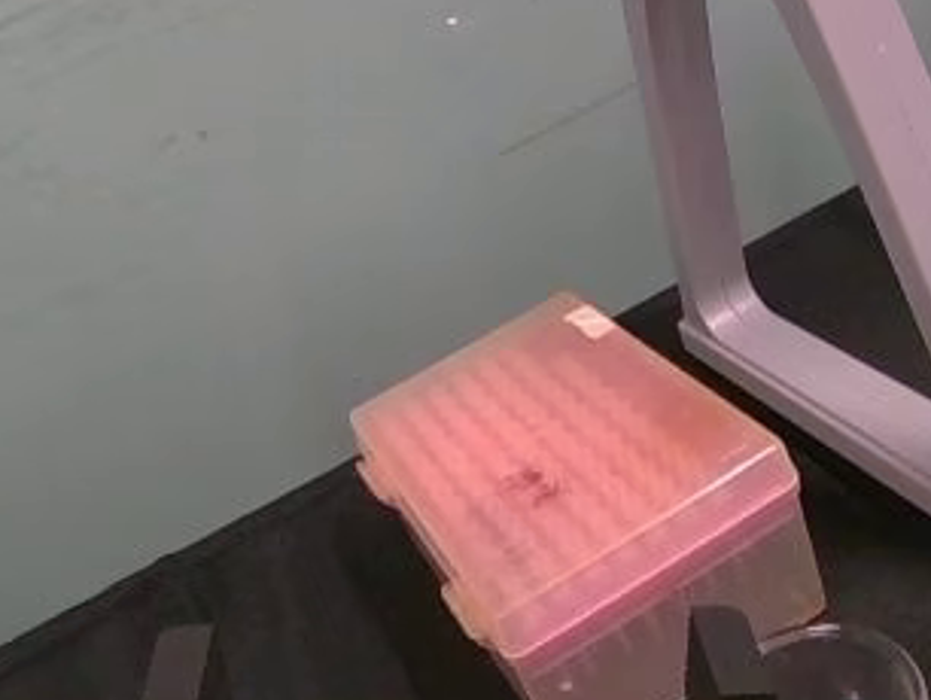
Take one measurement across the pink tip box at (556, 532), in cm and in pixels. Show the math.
Actual size ≈ 8.2 cm
Endpoints: (445, 606), (742, 410)
Size in the image = √((742 - 445)² + (606 - 410)²) = 356 px
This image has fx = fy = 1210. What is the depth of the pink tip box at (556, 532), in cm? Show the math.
Distance from the camera = focal length · actual size / size in the image = 1210 · 8.2 / 356 = 27.9 cm
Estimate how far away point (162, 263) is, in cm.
69.6
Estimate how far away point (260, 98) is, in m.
0.69
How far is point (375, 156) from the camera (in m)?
0.72
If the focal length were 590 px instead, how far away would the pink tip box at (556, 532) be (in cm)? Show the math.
Distance from the camera = focal length · actual size / size in the image = 590 · 8.2 / 356 = 13.6 cm
